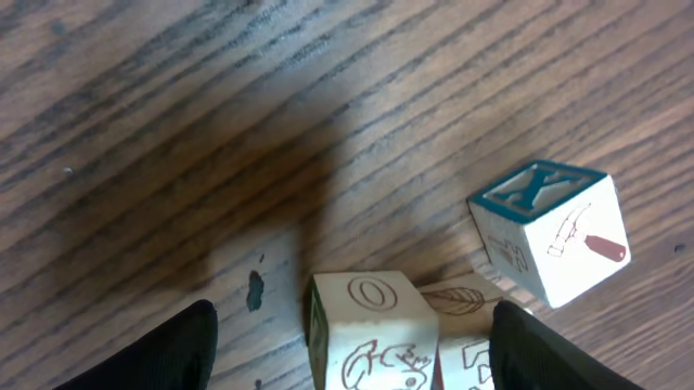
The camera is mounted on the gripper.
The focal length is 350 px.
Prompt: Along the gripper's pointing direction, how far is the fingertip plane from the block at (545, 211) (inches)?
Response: 0.5 inches

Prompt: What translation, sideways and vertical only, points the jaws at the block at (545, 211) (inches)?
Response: right 2.1 inches / up 1.1 inches

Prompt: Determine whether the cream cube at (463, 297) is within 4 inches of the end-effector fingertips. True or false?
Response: true

